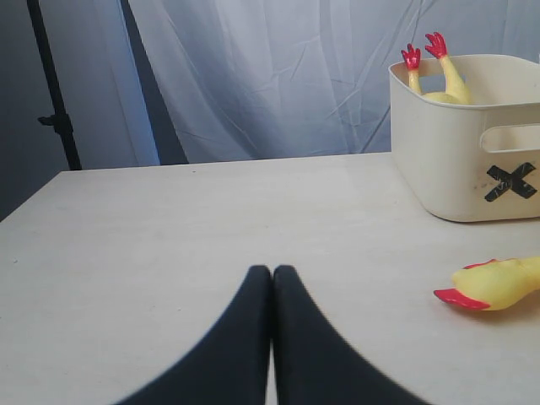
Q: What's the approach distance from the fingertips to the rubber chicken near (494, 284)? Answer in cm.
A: 20.5 cm.
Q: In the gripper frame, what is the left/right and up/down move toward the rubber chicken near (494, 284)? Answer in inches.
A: 7.5 in to the right and 5.3 in down.
